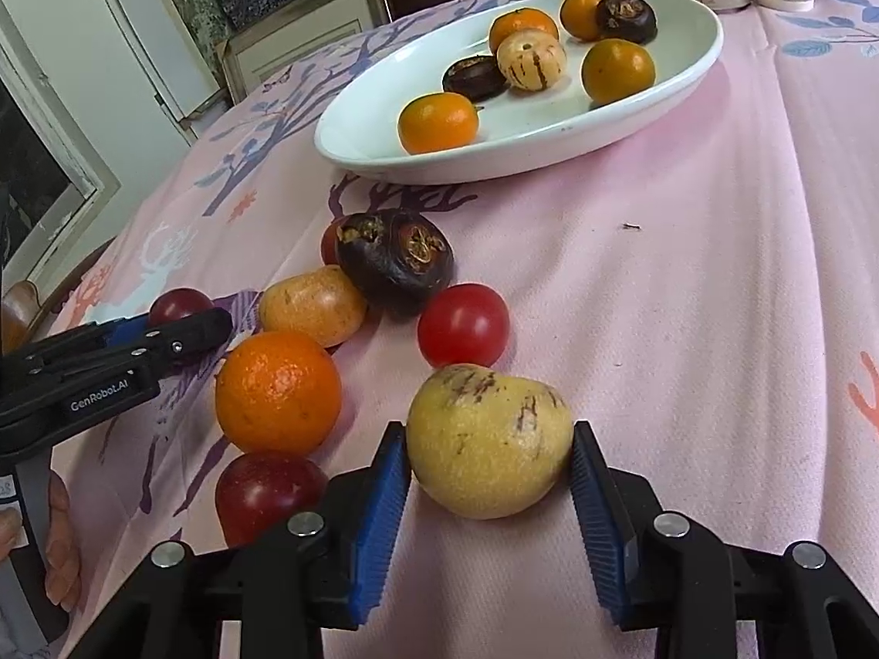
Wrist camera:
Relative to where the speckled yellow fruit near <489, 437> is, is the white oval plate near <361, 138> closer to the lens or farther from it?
farther

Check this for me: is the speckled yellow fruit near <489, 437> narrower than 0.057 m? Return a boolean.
True

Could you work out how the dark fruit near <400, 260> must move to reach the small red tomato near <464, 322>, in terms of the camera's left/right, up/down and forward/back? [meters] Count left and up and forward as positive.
-0.025, -0.022, -0.024

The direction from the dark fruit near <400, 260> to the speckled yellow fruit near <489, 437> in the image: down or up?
down

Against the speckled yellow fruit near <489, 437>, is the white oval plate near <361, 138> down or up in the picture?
up

